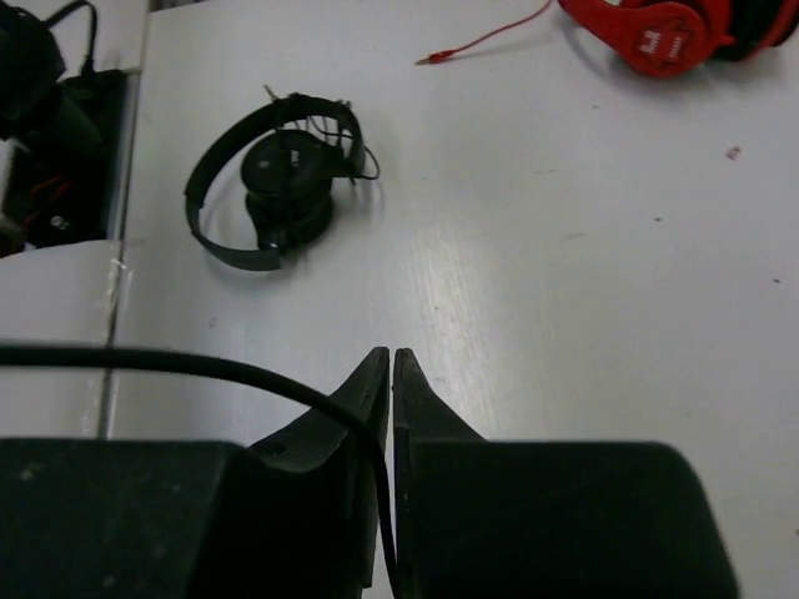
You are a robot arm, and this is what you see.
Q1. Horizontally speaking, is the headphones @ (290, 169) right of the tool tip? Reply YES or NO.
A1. NO

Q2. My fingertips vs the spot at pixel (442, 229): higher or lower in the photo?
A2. lower

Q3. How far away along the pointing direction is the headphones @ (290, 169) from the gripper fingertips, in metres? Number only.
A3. 0.224

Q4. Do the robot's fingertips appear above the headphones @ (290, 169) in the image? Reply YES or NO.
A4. NO

